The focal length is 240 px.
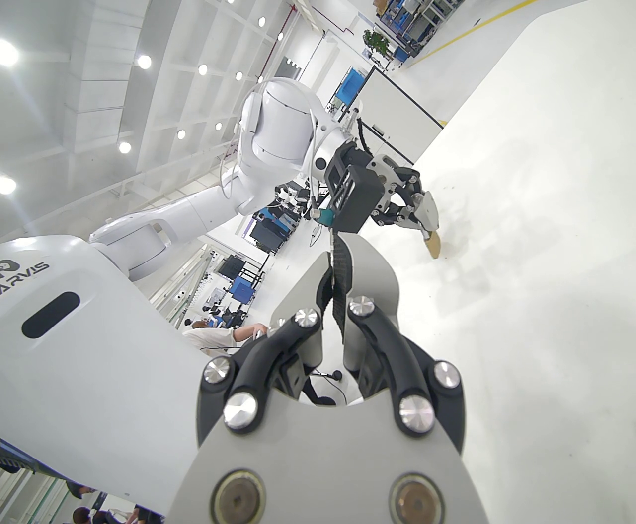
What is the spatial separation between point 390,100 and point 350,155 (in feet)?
7.293

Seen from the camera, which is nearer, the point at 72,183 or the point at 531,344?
the point at 531,344

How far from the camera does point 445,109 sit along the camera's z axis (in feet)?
8.432

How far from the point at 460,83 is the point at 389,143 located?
52.54 inches

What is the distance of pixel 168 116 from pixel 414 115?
180.31 inches

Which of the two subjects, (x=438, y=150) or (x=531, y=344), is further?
(x=438, y=150)

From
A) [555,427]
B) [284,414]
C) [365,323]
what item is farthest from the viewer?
[555,427]

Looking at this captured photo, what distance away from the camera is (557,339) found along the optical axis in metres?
0.169

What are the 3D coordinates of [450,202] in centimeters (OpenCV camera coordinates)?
(20.3, -7.9, 38.0)

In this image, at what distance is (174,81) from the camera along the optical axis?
12.778ft

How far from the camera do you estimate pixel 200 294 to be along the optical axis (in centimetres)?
484.4

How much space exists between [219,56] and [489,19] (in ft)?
15.146

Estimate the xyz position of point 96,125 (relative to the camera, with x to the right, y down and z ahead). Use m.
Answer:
(-3.398, -1.873, 3.158)

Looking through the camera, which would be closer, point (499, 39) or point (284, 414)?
point (284, 414)

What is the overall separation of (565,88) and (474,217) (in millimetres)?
199

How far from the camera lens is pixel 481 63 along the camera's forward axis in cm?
241.0

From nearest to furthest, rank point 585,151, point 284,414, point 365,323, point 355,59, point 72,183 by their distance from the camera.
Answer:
1. point 284,414
2. point 365,323
3. point 585,151
4. point 72,183
5. point 355,59

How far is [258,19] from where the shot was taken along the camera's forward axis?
15.148ft

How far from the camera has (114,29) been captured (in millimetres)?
2538

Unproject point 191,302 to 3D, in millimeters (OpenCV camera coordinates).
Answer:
(-2836, 1077, 4901)

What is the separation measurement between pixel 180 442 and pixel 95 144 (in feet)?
15.992

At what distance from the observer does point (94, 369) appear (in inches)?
10.32

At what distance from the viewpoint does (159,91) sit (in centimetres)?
375.8
